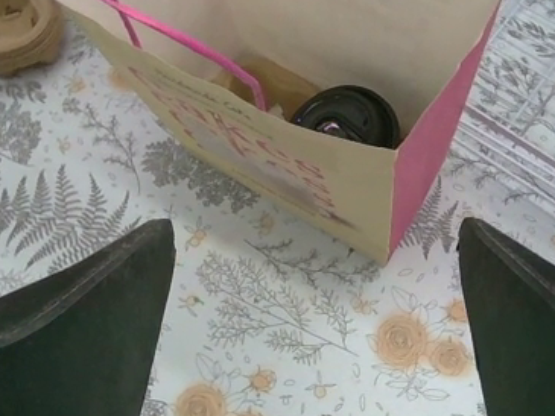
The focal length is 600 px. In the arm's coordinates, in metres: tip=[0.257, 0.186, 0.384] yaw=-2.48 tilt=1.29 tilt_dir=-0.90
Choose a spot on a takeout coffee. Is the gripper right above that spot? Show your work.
Takeout coffee: pixel (347, 116)
Going straight down, the gripper lands at: (344, 366)
Offset right in the picture ≈ 0.007 m
Offset up in the picture ≈ 0.158 m
Picture right, in the arm's axes = (cos(yaw), sin(yaw)) = (cos(-2.48), sin(-2.48)) = (-0.789, -0.614)
Picture up, in the arm's axes = (-sin(yaw), cos(yaw)) = (0.614, -0.789)
Move = offset right * picture right + offset up * picture up = 0.007 * (-0.789, -0.614) + 0.158 * (0.614, -0.789) = (0.091, -0.129) m
Goal = tip + move = (0.257, 0.186) + (0.091, -0.129) = (0.348, 0.057) m
Length of the move = sqrt(0.091^2 + (-0.129)^2) = 0.158 m
Lined up (within 0.02 m)? 0.158 >= 0.02, so no
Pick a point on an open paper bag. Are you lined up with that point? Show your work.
Open paper bag: pixel (289, 75)
Going straight down, the gripper lands at: (344, 366)
Offset right in the picture ≈ -0.045 m
Offset up in the picture ≈ 0.244 m
Picture right, in the arm's axes = (cos(yaw), sin(yaw)) = (cos(-2.48), sin(-2.48)) = (-0.789, -0.614)
Picture up, in the arm's axes = (-sin(yaw), cos(yaw)) = (0.614, -0.789)
Move = offset right * picture right + offset up * picture up = -0.045 * (-0.789, -0.614) + 0.244 * (0.614, -0.789) = (0.185, -0.165) m
Goal = tip + move = (0.257, 0.186) + (0.185, -0.165) = (0.442, 0.021) m
Length of the move = sqrt(0.185^2 + (-0.165)^2) = 0.248 m
Lined up (within 0.02 m)? 0.248 >= 0.02, so no
